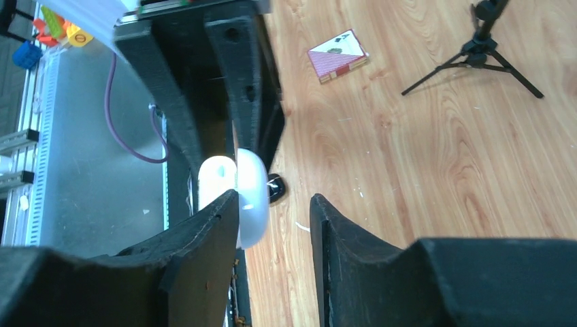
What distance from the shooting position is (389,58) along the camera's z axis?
508 mm

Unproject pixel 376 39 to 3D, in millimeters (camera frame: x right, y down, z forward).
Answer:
(164, -221, 524)

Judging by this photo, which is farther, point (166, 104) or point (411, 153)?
point (411, 153)

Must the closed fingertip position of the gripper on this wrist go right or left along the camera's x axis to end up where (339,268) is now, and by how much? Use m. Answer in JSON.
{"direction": "right", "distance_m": 0.018}

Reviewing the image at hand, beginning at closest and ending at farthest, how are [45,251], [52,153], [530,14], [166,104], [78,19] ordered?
[45,251] → [166,104] → [78,19] → [530,14] → [52,153]

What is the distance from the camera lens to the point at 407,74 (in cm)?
49.0

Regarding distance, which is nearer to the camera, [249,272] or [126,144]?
[249,272]

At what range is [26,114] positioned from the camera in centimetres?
78.1

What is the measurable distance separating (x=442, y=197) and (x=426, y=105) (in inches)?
5.86

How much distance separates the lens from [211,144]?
19.1 centimetres

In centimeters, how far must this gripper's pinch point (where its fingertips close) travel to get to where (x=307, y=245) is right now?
34.5

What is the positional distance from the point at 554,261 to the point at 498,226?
458mm

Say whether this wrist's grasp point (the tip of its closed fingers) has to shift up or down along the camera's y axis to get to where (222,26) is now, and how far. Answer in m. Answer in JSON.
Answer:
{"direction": "up", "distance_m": 0.082}

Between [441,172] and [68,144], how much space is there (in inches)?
31.87

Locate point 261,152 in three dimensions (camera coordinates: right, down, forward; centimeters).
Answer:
(-1.6, -0.6, 19.1)

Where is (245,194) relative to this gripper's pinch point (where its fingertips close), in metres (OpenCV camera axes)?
(-0.016, 0.000, 0.011)

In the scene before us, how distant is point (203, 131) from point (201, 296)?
0.389 ft

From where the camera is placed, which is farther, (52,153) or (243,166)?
(52,153)

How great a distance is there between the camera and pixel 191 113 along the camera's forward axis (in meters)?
0.170

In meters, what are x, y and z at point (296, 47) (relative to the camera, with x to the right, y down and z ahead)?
(0.021, -0.225, 0.573)

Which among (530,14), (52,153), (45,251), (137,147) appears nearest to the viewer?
(45,251)

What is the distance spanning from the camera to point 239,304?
49.0cm

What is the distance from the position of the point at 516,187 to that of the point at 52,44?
1.126 meters

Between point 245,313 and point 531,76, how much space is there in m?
0.578

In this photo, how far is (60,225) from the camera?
64.4 cm

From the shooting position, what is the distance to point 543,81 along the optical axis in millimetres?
426

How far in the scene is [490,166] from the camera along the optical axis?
42.0cm
